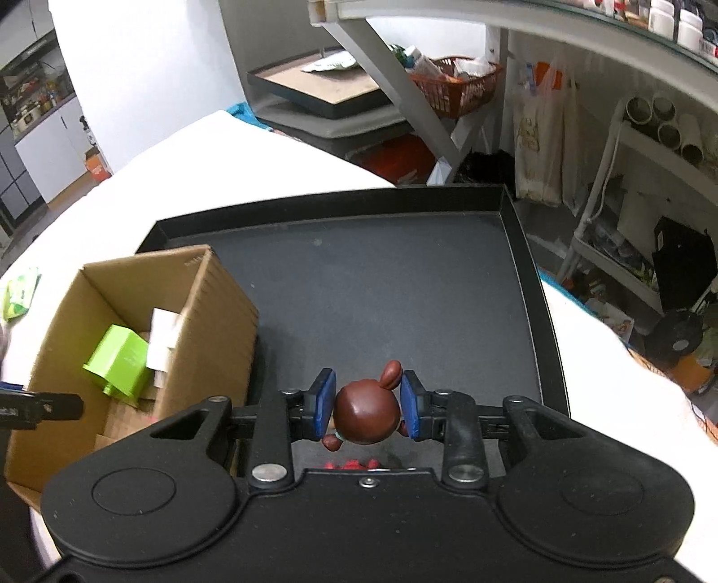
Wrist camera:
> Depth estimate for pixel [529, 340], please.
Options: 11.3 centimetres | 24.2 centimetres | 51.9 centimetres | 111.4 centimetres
24.2 centimetres
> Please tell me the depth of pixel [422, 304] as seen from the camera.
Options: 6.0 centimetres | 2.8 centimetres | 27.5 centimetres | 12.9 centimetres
27.5 centimetres
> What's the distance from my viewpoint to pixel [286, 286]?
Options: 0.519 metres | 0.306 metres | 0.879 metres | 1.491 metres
0.306 metres
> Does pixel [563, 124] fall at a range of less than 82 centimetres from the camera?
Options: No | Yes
Yes
